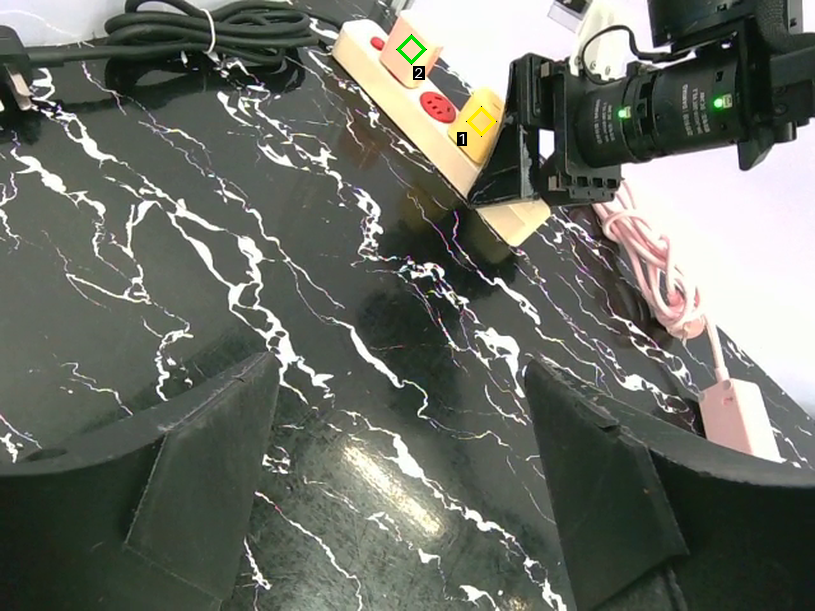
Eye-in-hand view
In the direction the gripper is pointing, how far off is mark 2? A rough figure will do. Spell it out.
Thirty-five centimetres.
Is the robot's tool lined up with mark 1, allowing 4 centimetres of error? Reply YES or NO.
NO.
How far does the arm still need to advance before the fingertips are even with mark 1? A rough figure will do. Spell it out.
Thirty centimetres.
